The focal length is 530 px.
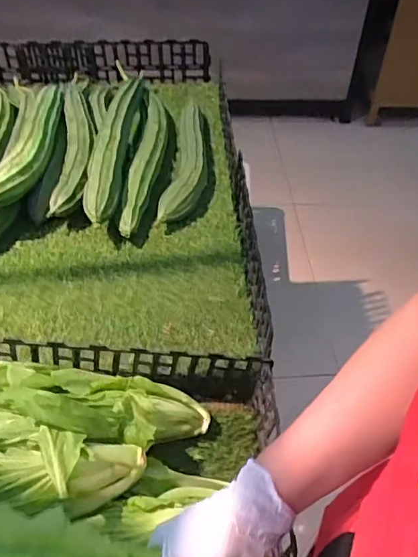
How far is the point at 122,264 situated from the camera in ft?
2.47

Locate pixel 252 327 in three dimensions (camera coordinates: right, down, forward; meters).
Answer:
(0.056, 0.063, 0.679)

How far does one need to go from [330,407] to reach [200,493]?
0.21 metres

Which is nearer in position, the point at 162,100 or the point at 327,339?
the point at 162,100

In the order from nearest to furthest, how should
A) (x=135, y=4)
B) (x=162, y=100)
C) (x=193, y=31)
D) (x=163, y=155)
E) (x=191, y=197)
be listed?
1. (x=191, y=197)
2. (x=163, y=155)
3. (x=162, y=100)
4. (x=135, y=4)
5. (x=193, y=31)

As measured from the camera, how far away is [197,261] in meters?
0.76

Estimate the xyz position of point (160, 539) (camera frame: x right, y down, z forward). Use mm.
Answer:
(-38, 205, 404)

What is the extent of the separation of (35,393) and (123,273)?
0.27 metres

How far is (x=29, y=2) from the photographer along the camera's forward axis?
138.8 centimetres

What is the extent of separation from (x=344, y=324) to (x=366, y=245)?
0.55 m

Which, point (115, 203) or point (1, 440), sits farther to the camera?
point (115, 203)

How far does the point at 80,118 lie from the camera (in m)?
0.86

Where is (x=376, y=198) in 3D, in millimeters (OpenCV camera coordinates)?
(614, -291, 1958)

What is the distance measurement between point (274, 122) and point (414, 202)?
0.60 metres

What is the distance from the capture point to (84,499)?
0.49 m

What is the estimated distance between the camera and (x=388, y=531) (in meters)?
0.25

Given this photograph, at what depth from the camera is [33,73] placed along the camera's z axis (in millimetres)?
967

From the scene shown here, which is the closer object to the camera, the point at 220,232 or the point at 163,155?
the point at 220,232

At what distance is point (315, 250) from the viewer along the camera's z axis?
2023 millimetres

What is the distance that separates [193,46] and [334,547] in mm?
833

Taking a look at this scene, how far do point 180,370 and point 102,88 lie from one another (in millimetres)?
607

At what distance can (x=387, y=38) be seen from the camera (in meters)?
2.00

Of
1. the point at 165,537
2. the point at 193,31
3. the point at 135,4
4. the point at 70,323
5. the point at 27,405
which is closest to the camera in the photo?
the point at 165,537
